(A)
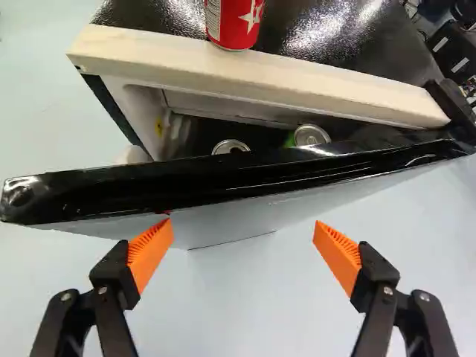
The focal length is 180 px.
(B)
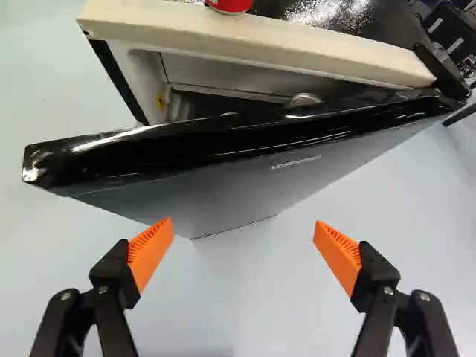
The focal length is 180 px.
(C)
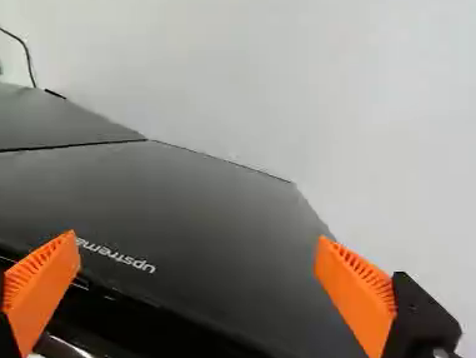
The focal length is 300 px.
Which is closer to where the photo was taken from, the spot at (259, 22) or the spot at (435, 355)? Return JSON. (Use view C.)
{"answer": "spot at (435, 355)"}

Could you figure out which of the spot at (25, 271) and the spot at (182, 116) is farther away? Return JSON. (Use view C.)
{"answer": "spot at (182, 116)"}

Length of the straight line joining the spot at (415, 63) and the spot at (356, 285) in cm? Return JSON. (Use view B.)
{"answer_cm": 30.3}

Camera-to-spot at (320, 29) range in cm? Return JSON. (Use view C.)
{"answer_cm": 86.7}

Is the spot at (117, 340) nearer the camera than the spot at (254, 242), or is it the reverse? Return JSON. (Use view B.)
{"answer": "spot at (117, 340)"}

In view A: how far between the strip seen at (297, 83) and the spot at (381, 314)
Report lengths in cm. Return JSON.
{"answer_cm": 20.7}

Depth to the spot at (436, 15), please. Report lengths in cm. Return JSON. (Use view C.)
{"answer_cm": 84.7}

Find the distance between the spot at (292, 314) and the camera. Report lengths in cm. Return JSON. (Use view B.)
{"answer_cm": 81.3}

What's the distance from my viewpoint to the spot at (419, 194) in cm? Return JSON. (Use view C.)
{"answer_cm": 91.2}

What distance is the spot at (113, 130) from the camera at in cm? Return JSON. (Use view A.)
{"answer_cm": 100.3}

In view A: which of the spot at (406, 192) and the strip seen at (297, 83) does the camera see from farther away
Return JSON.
{"answer": "spot at (406, 192)"}

